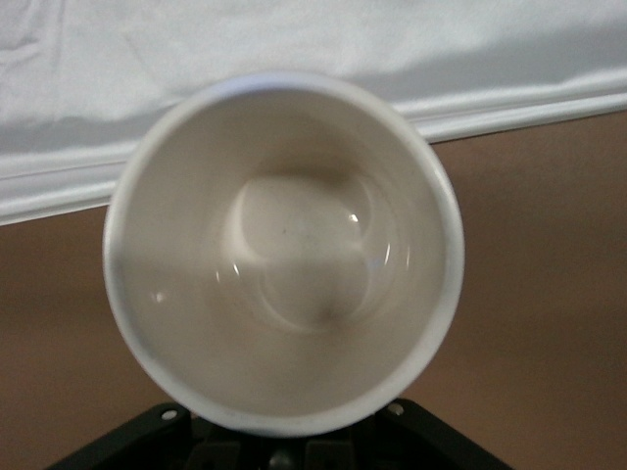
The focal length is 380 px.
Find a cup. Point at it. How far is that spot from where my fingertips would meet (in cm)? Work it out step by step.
Where the fingertips would meet: pixel (290, 374), depth ~ 16.4 cm
Cup: pixel (284, 239), depth ~ 18.8 cm
Ahead = object depth - fingertip depth = 18.8 - 16.4 = 2.4 cm
Right of the fingertips ~ -0.5 cm
Down from the fingertips ~ -5.8 cm
Distance = sqrt(ahead**2 + right**2 + down**2) = sqrt(2.4**2 + (-0.5)**2 + (-5.8)**2) = 6.3 cm
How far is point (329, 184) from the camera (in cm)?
18.2
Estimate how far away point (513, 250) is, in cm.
25.4
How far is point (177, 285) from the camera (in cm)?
13.5
